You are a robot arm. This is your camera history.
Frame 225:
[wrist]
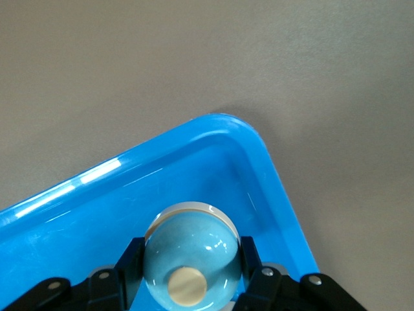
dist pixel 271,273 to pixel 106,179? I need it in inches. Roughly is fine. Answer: Approx. 5 inches
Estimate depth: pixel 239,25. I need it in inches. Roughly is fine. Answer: Approx. 8 inches
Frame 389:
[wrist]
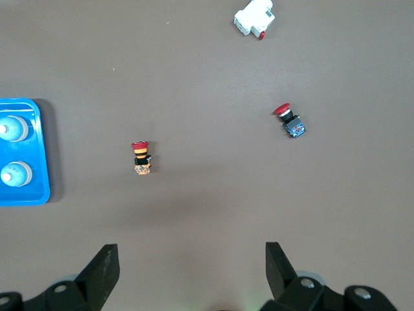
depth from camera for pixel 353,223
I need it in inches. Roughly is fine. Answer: Approx. 25 inches
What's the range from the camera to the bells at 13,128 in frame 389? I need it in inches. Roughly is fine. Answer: Approx. 23 inches
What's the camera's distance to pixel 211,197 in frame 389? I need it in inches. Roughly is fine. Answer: Approx. 25 inches
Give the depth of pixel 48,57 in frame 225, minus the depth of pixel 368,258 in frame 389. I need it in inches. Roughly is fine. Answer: -17 inches
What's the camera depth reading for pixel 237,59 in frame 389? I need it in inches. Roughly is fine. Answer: Approx. 23 inches
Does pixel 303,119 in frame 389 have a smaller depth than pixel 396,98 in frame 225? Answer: Nope
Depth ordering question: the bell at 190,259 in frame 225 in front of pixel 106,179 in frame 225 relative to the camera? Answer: Yep
